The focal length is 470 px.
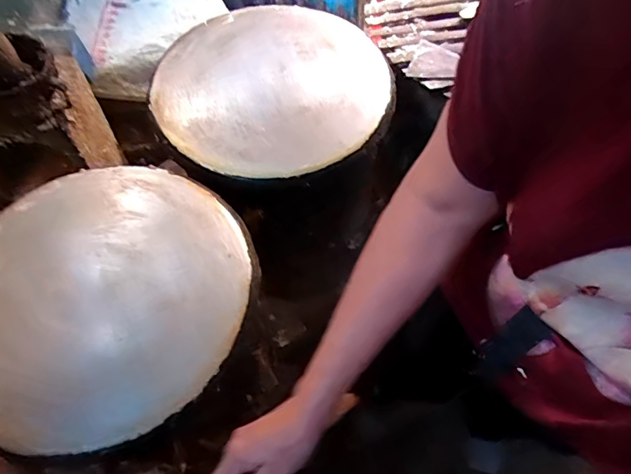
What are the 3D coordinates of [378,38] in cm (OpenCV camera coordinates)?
(12.4, -38.2, 90.5)

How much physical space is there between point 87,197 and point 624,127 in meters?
0.67

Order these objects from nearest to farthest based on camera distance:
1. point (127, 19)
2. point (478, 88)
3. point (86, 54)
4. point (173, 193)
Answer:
point (478, 88) → point (173, 193) → point (86, 54) → point (127, 19)

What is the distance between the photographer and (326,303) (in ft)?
3.60

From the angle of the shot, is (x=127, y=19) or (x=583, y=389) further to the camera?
(x=127, y=19)

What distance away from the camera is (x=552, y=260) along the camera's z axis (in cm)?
29.6

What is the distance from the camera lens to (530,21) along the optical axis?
0.24m

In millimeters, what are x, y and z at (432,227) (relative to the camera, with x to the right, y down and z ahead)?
(106, -8, 414)

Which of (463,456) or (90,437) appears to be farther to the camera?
(463,456)

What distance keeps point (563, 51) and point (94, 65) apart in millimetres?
1018

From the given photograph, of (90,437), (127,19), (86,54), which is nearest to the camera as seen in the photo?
(90,437)

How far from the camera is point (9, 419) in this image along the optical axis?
21.12 inches

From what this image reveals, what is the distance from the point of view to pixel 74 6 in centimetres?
114.0

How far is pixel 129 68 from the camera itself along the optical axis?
106.4cm

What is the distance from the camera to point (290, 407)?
1.515 feet

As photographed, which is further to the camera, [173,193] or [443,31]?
[443,31]

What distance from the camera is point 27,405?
0.55m

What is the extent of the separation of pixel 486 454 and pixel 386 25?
105.8cm

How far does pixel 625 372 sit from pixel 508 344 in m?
0.14

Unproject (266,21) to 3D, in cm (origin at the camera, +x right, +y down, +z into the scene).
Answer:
(-8.6, -39.1, 87.0)

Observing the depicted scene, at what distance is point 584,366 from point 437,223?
17.1 centimetres

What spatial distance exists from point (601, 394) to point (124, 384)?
1.627ft

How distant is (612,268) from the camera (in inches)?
10.59
